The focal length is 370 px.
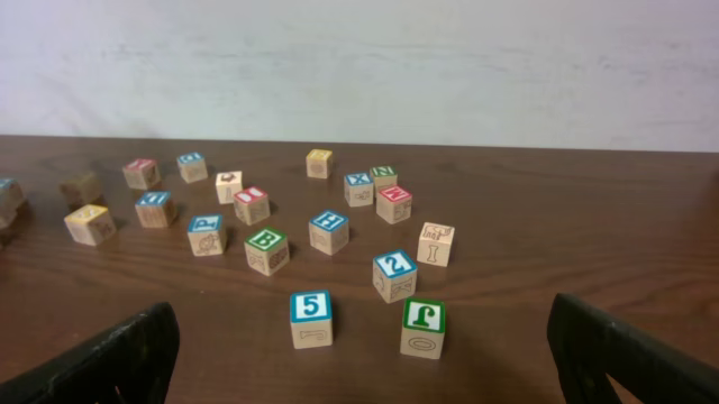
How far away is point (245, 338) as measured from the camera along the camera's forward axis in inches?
11.29

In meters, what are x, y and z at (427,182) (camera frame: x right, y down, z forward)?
(0.098, -0.025, 0.501)

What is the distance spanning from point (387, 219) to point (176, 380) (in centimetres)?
25.6

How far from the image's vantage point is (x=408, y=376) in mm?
259

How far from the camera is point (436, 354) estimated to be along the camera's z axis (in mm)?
266

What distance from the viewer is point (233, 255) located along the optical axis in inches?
14.63

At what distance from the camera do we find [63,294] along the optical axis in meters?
0.326

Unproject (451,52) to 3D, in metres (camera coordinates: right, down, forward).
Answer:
(0.139, -0.216, 0.530)

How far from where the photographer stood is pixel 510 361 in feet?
0.878

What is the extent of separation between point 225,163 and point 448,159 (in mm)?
342

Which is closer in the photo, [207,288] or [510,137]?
[207,288]

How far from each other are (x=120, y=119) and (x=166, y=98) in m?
0.102

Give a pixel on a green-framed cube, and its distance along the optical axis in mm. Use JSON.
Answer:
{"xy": [424, 327], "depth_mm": 259}

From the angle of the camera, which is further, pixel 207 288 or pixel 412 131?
pixel 412 131

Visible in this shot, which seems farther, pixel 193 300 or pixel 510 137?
pixel 510 137

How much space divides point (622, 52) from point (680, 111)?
14.2 cm

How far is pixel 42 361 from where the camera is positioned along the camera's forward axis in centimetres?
26.9

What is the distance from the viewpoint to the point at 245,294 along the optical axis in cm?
32.6
